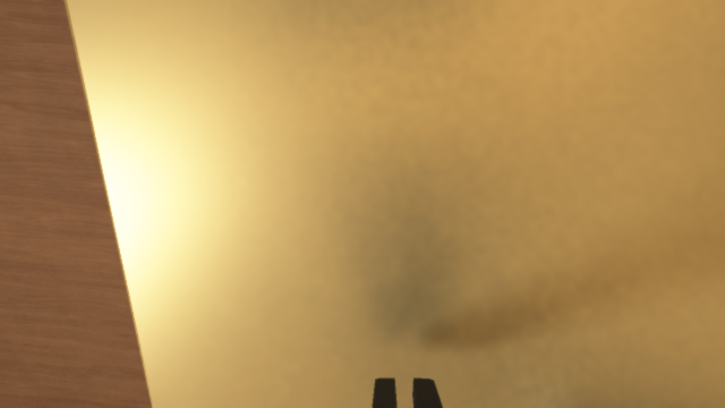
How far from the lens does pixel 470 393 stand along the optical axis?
0.426ft

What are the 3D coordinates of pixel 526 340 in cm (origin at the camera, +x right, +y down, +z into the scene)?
(4.7, 3.9, 11.9)

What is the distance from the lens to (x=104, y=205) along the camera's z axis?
0.961m

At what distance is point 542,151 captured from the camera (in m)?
0.094

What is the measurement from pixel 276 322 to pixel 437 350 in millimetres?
48

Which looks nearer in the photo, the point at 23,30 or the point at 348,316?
the point at 348,316

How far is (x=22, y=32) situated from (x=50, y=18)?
0.069m

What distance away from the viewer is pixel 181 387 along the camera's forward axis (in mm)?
135

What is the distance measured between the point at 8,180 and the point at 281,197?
1154 millimetres

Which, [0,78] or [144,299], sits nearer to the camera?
[144,299]

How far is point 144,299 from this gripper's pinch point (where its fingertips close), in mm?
77

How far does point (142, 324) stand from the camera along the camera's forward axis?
0.404ft

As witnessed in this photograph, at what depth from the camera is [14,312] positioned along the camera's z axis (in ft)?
3.690

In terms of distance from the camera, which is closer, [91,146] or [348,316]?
[348,316]

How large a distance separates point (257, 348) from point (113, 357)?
4.333 feet

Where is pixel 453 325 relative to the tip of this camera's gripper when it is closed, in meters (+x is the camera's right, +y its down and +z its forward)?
(0.015, -0.016, 0.003)

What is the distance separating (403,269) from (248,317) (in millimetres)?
48

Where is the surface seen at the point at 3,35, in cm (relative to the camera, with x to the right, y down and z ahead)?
(-69.4, -32.6, 80.1)

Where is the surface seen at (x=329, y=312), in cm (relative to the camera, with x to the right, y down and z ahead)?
(-0.9, 3.1, 11.8)

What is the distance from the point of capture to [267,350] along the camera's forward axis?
125 mm

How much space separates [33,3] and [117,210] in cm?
94.4

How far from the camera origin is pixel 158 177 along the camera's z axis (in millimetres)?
101

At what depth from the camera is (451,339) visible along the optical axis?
0.394ft
